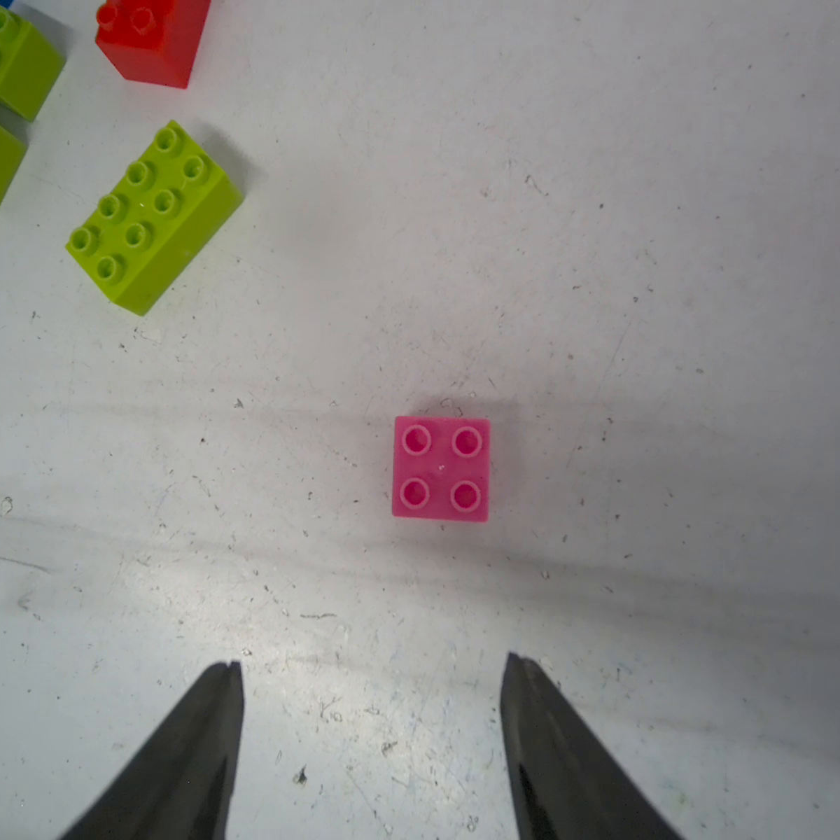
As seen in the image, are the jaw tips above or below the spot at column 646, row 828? The jaw tips appear above the spot at column 646, row 828 in the image.
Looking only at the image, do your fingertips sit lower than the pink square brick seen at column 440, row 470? Yes.
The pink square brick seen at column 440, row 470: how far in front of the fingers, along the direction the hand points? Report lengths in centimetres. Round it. Estimated 7 centimetres.
